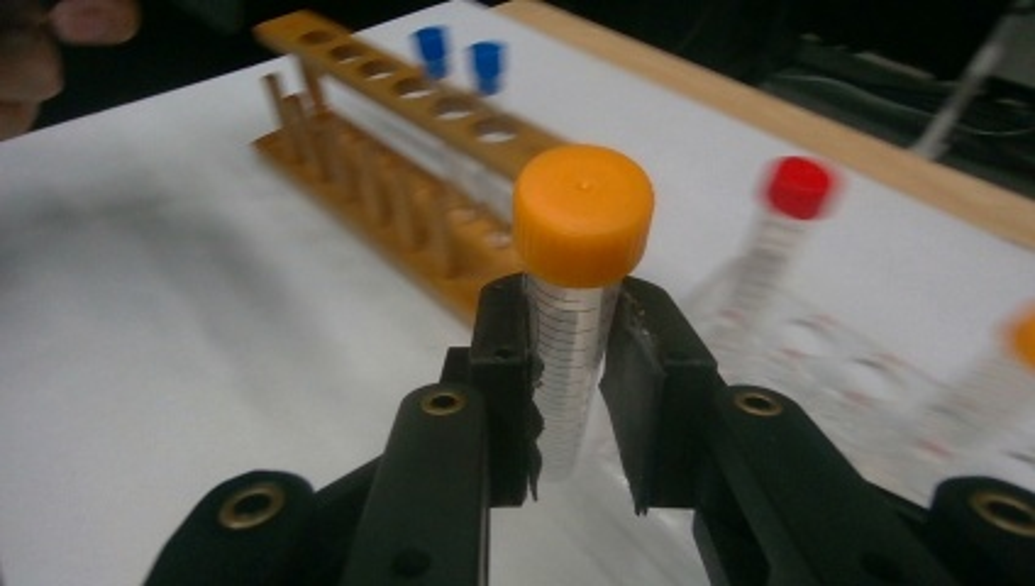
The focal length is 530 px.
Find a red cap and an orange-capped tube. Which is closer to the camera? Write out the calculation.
Red cap: at (799, 191), depth ≈ 16.0 cm
Orange-capped tube: at (584, 194), depth ≈ 6.2 cm
Depths: 6.2 < 16.0
Closer: orange-capped tube
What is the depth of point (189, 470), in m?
0.228
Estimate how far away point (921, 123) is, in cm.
159.3
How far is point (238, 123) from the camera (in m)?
0.415
